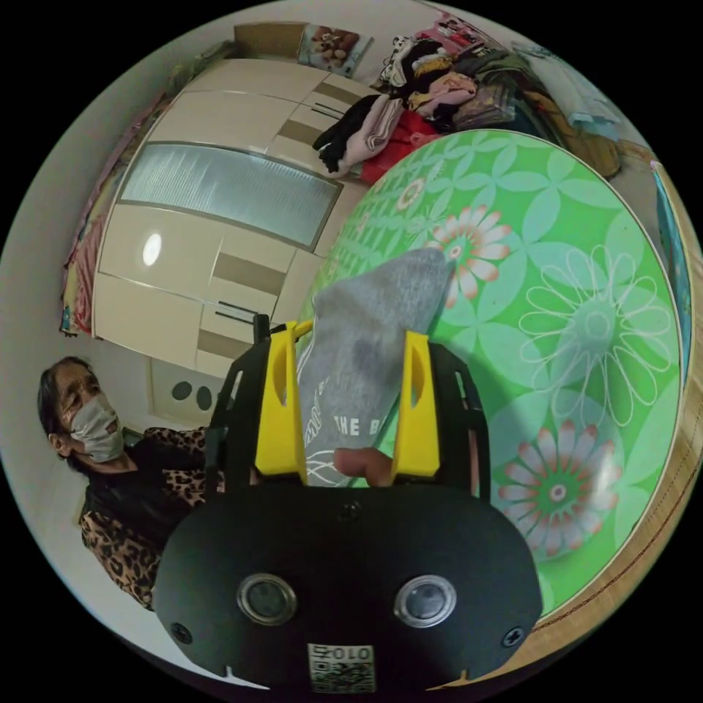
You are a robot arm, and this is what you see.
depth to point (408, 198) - 305 mm
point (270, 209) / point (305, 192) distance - 234 mm
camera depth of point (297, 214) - 1025 mm
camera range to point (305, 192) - 974 mm
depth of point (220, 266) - 1007 mm
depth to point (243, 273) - 1068 mm
